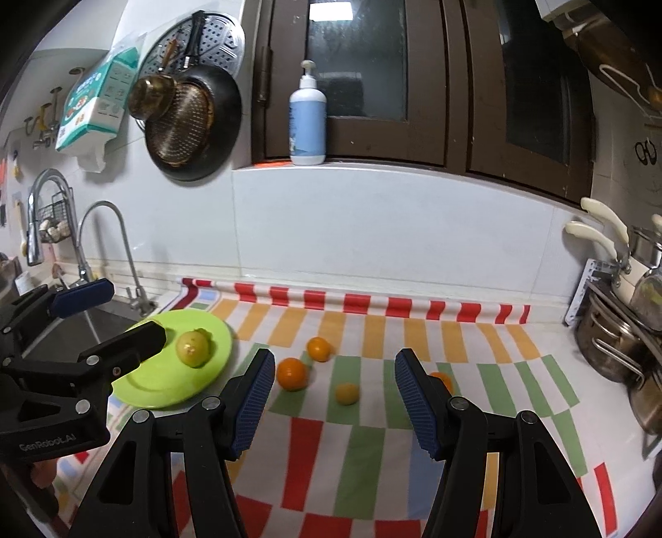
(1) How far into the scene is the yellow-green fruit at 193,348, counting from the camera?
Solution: The range from the camera to the yellow-green fruit at 193,348 is 11.2 in.
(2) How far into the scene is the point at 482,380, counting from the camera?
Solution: The range from the camera to the point at 482,380 is 11.7 in.
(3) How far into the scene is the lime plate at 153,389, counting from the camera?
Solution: The range from the camera to the lime plate at 153,389 is 9.9 in.
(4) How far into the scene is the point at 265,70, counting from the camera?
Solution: The range from the camera to the point at 265,70 is 13.1 in.
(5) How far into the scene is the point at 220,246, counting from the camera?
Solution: The range from the camera to the point at 220,246 is 17.8 in.
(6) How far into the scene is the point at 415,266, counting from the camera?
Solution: The range from the camera to the point at 415,266 is 16.5 in.
